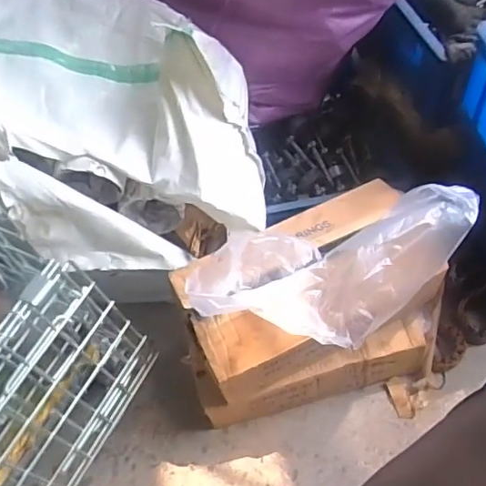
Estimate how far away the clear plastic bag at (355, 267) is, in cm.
66.3
